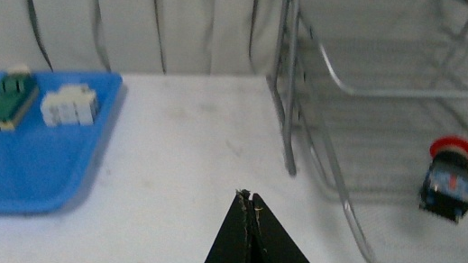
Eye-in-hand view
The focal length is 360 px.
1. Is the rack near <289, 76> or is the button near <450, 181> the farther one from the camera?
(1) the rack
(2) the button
1
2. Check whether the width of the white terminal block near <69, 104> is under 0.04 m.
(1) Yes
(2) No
2
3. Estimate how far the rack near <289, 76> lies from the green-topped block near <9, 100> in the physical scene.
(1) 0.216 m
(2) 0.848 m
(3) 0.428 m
3
